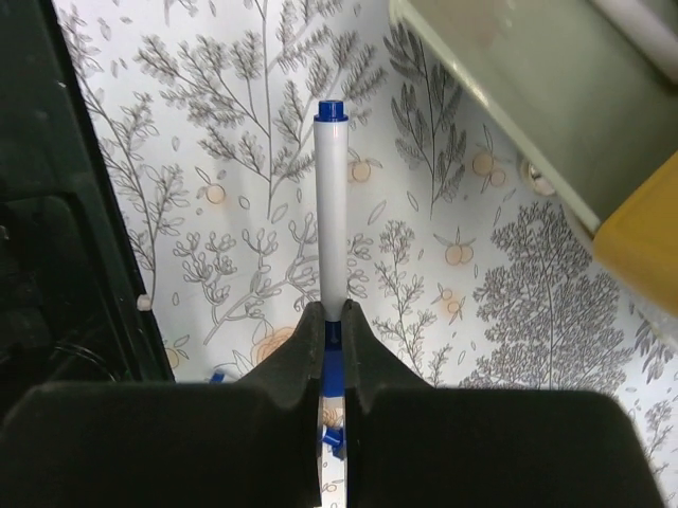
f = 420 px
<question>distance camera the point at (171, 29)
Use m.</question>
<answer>0.171</answer>
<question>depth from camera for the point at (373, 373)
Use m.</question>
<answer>0.083</answer>
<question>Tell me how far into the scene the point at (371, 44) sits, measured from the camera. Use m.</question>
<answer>0.181</answer>
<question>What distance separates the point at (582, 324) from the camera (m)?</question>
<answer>0.238</answer>
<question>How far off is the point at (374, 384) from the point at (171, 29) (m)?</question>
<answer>0.170</answer>
